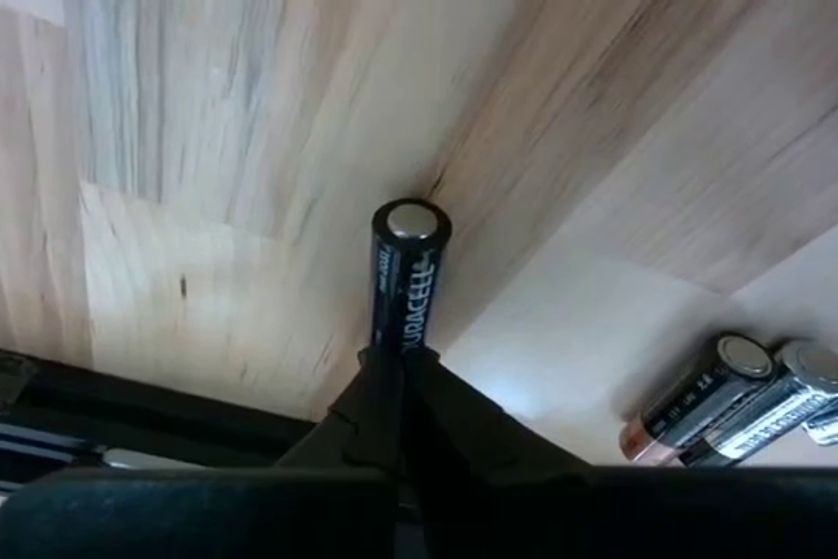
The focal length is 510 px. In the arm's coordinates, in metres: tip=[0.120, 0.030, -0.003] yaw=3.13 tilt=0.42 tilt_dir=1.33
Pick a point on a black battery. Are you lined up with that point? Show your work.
Black battery: at (407, 288)
Going straight down, the gripper lands at: (402, 327)
Gap right in the image ≈ 0.000 m
Gap up in the image ≈ 0.029 m
Image right, in the arm's axes = (cos(yaw), sin(yaw)) = (cos(3.13), sin(3.13)) = (-1.000, 0.012)
Image up, in the arm's axes = (-sin(yaw), cos(yaw)) = (-0.012, -1.000)
Move = gap right × image right + gap up × image up = 0.000 × (-1.000, 0.012) + 0.029 × (-0.012, -1.000) = (0.000, -0.029) m
New position = tip + move = (0.120, 0.030) + (0.000, -0.029) = (0.120, 0.001) m
Distance to move = √(0.000² + (-0.029)²) = 0.029 m
Lined up (within 0.02 m)? 0.029 ≥ 0.02, so no
